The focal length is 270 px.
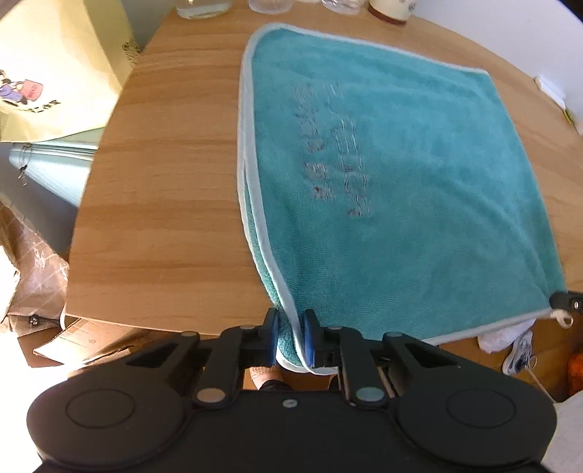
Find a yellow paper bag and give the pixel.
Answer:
[50, 69]

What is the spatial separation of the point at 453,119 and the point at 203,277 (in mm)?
280

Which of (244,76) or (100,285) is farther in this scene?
(244,76)

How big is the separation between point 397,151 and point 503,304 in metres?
0.168

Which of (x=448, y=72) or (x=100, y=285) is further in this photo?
(x=448, y=72)

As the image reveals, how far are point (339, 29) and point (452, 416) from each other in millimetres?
354

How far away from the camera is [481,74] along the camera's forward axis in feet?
0.858

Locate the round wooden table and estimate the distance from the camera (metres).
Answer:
[164, 181], 0.178 metres

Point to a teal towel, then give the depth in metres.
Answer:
[400, 174], 0.199 metres

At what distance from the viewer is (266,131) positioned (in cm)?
19.3

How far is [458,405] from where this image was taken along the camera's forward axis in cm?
4.7

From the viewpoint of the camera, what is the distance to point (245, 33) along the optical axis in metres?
0.223

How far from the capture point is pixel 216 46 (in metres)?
0.215

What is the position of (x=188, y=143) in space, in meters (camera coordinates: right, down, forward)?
(-0.078, -0.078, 0.186)

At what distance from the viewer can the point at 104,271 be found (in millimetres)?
160

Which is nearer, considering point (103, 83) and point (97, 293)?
point (97, 293)

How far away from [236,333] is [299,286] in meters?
0.081

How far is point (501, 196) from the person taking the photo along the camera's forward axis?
212 mm

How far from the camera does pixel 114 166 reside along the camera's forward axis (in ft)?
0.580

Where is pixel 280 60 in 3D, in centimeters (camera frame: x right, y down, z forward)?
(-1.0, -17.6, 21.5)
